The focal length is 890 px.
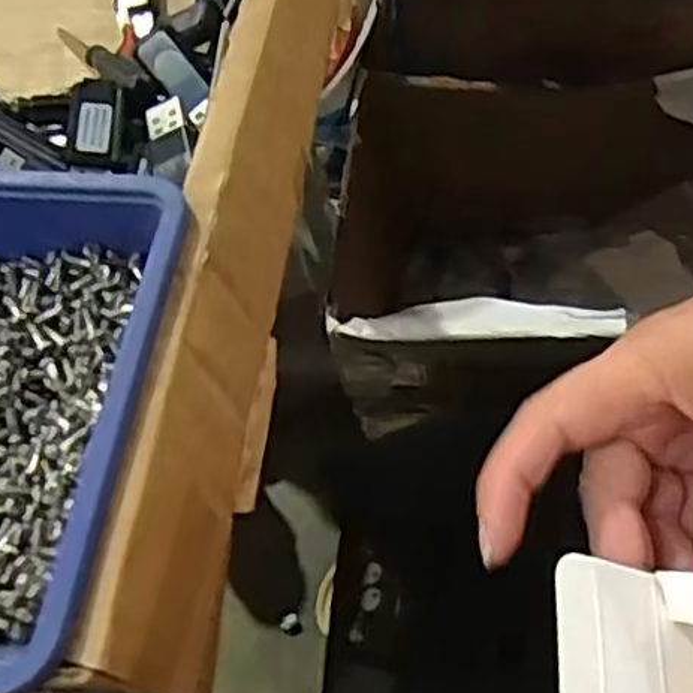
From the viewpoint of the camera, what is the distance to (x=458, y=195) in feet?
3.045

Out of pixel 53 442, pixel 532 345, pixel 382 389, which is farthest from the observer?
pixel 382 389

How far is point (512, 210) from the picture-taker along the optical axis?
963 mm

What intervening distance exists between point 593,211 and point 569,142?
0.404ft

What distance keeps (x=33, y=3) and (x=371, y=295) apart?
69.4 cm

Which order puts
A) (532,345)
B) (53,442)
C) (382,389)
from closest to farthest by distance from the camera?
(53,442) < (532,345) < (382,389)

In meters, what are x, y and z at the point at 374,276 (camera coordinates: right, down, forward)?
(0.035, -0.084, 1.026)

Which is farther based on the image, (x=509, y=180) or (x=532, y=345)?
(x=509, y=180)

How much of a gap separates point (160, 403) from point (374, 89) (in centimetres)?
64.8

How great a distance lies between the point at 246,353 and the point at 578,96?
2.050 feet

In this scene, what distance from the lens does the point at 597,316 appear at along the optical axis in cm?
67.6

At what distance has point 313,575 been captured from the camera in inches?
39.63

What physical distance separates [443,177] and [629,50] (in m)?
0.222

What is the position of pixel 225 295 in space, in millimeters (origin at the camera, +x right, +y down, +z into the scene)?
(-32, -15, 246)

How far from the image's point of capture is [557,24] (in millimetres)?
787

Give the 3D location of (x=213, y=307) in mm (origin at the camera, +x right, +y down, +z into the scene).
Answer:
(-34, -12, 238)

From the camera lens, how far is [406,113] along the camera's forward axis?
82.3cm

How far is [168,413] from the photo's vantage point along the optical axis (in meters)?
0.219

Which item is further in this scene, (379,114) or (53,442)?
(379,114)

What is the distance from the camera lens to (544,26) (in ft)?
2.607

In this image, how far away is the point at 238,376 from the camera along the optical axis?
258 mm

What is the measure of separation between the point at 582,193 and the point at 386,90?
24.0 cm
